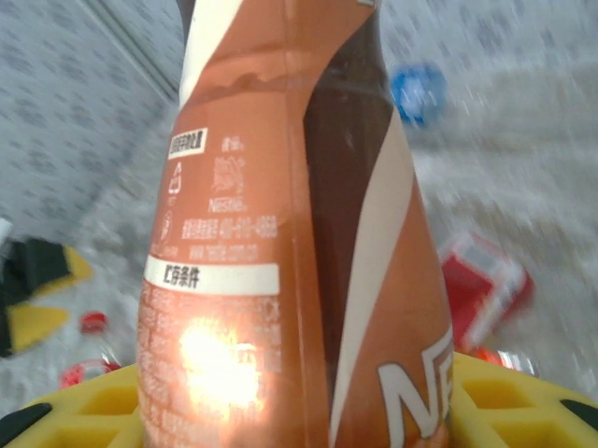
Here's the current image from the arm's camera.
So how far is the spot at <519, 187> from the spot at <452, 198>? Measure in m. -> 0.060 m
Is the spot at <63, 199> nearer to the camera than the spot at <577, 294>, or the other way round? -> the spot at <577, 294>
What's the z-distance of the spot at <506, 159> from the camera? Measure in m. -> 0.371 m
